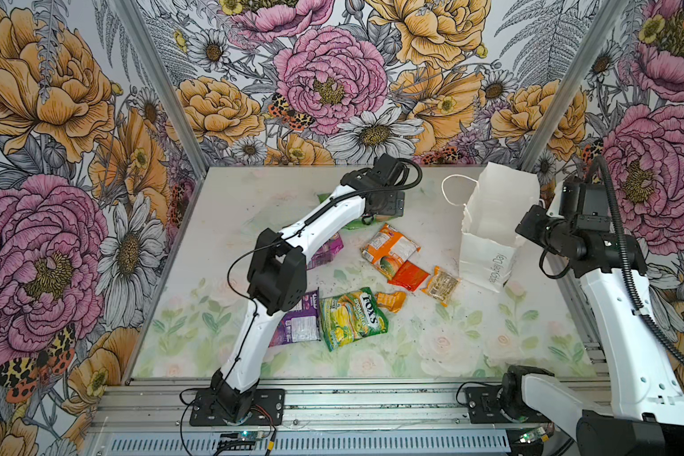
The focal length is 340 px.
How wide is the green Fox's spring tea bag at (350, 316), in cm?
15.6
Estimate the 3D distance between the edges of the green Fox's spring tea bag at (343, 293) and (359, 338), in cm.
11.9
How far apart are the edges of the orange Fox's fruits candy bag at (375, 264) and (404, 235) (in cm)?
12.6
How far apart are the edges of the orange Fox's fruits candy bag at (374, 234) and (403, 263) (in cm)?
11.9
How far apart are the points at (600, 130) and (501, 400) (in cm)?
73.7
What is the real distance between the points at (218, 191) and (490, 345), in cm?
94.4
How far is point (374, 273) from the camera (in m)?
0.96
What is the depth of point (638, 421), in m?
0.38
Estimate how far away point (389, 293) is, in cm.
92.2
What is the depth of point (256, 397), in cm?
75.6
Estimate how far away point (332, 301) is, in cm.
88.4
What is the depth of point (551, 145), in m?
1.13
